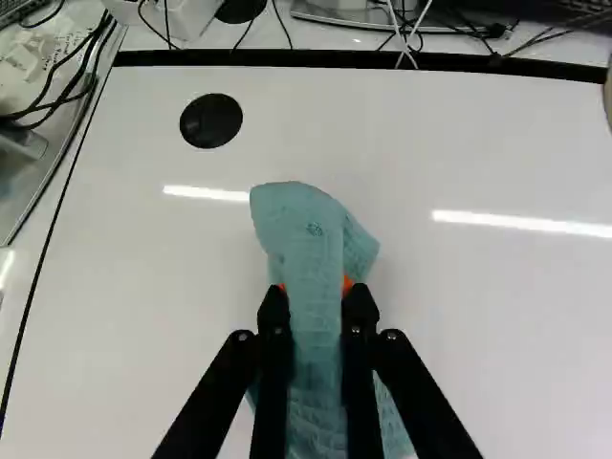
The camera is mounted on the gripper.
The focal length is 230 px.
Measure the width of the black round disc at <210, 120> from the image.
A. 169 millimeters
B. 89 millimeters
B.

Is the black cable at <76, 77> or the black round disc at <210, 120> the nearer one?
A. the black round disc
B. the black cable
A.

